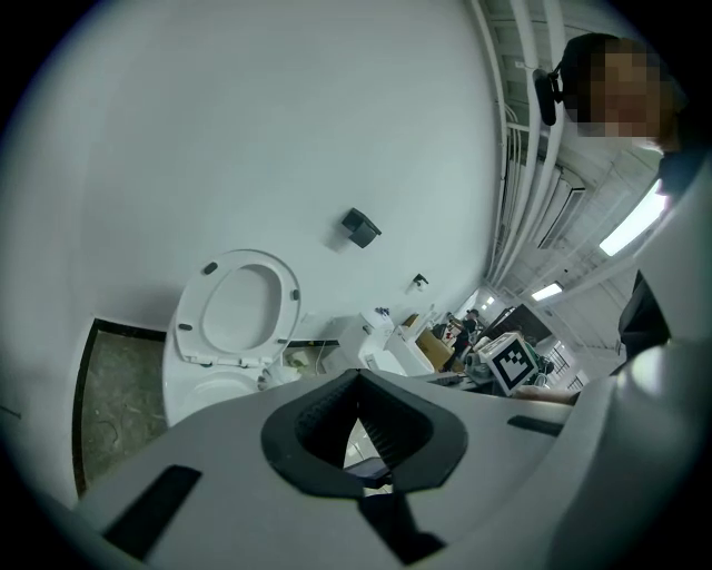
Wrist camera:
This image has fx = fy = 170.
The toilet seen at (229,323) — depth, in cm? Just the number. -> 45.4
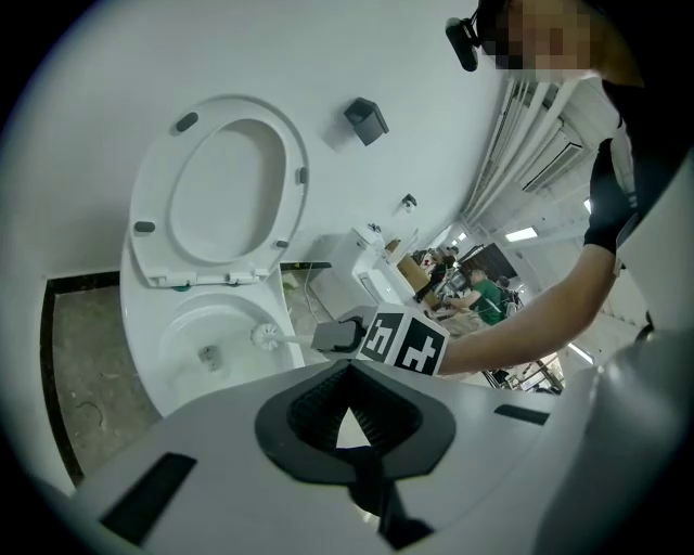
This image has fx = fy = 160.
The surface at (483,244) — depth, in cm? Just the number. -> 426.2
